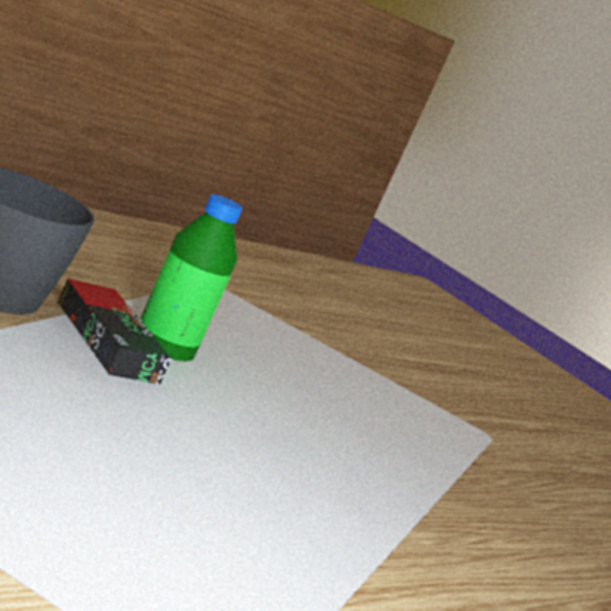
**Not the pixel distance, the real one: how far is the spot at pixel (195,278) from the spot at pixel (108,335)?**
99 mm.

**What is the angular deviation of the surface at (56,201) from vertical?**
5 deg.

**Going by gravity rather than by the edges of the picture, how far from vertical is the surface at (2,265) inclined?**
11 deg.

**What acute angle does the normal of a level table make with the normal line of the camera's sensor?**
76 deg.

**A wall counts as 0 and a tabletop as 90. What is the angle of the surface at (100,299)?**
90 deg.

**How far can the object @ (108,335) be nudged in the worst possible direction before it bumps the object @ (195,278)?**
13 mm.

